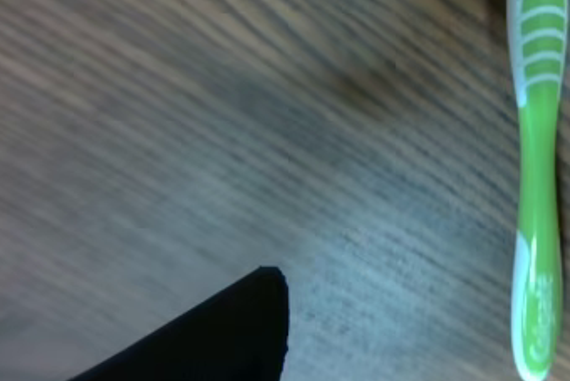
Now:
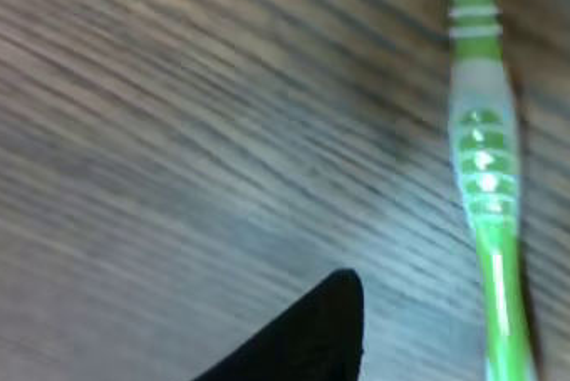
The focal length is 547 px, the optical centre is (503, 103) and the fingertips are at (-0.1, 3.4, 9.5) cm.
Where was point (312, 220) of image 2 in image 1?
[329, 93]
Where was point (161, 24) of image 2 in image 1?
out of view
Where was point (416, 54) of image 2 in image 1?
out of view
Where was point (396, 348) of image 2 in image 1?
[391, 235]
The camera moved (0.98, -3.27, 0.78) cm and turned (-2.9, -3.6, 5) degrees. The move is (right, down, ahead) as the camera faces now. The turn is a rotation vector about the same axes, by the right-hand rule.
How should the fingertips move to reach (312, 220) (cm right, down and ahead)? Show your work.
Match in image 1: (329, 93)
Lens distortion: small
With the camera's turn undone = (329, 93) rotated by (2.9, 3.6, -5) degrees = (364, 79)
Disparity in y = 79 - 220 = -141 px
Pixels from centre = 79 - 103 = -24 px
Depth = (focal length * move down - pixels from centre * move ahead) / disparity = (547 * (-3.27) - (-24) * 0.78) / (-141) = (-1788.69 - (-18.72)) / (-141) = -1769.97 / (-141) = 12.6 cm
Right of the camera = (x - centre x) * depth / focal length = (312 - 503) * 12.6 / 547 = -4.4 cm
Down from the camera = (y - centre y) * depth / focal length = (220 - 103) * 12.6 / 547 = 2.7 cm
Offset = (right, down, depth) - fingertips = (-4.4, 2.7, 12.6) - (-0.1, 3.4, 9.5) = (-4.3, -0.7, 3.1) cm
Between the fingers? no
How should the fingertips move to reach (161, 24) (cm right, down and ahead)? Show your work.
Match in image 1: out of view, so can't triangulate
Depth by eye ~ 10.8 cm
Right of the camera = (x - centre x) * depth / focal length = (161 - 503) * 10.8 / 547 = -6.8 cm
Down from the camera = (y - centre y) * depth / focal length = (24 - 103) * 10.8 / 547 = -1.6 cm
Offset = (right, down, depth) - fingertips = (-6.8, -1.6, 10.8) - (-0.1, 3.4, 9.5) = (-6.7, -5.0, 1.3) cm
Between the fingers? no
